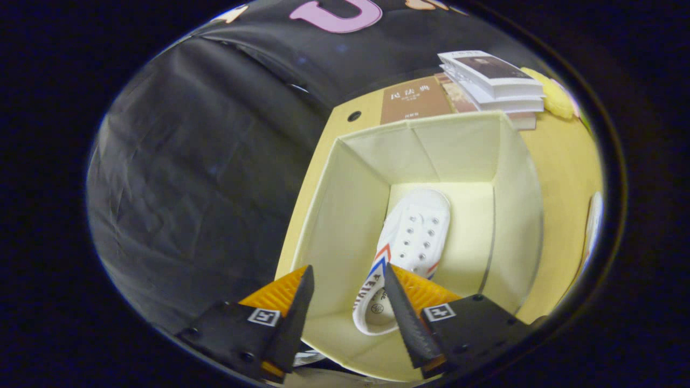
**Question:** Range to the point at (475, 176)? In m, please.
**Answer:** around 0.197 metres

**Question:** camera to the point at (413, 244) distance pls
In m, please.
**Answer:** around 0.204 metres

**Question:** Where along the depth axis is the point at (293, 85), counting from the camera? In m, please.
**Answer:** around 0.621 metres

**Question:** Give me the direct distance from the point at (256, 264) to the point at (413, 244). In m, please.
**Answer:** around 0.614 metres

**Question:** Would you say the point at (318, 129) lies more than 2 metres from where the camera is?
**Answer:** no

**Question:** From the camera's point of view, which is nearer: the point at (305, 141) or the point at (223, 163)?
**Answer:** the point at (223, 163)

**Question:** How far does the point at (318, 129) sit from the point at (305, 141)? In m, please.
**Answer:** around 0.097 metres

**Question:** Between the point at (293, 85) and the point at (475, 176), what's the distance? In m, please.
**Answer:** around 0.837 metres

